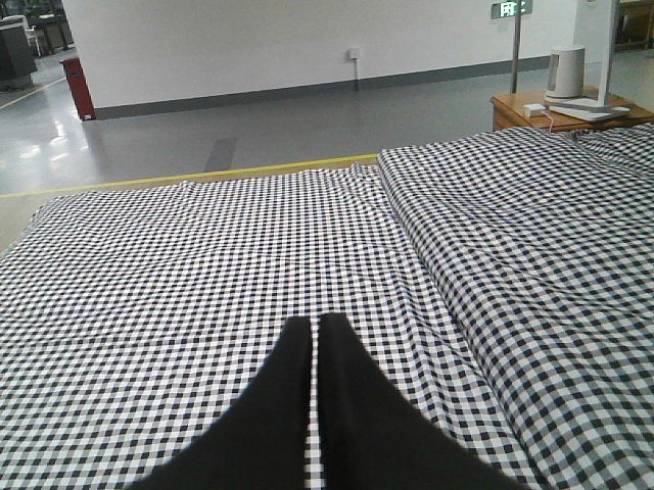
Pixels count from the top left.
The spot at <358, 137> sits 3440 millimetres from the camera.
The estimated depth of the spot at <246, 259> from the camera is 1088 millimetres.
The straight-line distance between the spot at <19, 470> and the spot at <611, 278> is 857 millimetres.
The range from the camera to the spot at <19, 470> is 664 millimetres.
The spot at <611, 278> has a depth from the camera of 750 millimetres.
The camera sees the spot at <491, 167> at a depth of 1196 millimetres.
